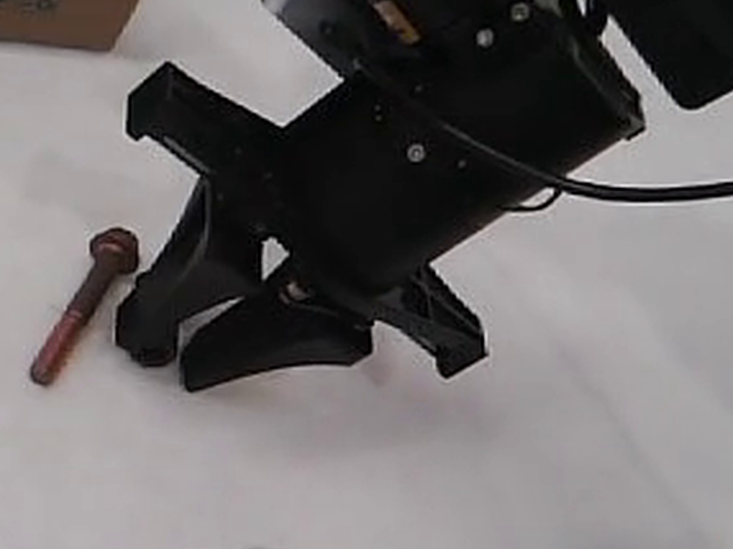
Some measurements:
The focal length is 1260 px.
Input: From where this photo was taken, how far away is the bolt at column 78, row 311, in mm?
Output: 441mm
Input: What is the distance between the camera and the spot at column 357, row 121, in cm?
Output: 37.6cm
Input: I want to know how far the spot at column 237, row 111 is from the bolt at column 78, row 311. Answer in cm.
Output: 10.4cm
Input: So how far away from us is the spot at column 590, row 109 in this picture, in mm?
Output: 355mm
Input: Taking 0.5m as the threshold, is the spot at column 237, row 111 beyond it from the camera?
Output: nope
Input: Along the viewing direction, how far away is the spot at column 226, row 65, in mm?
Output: 581mm
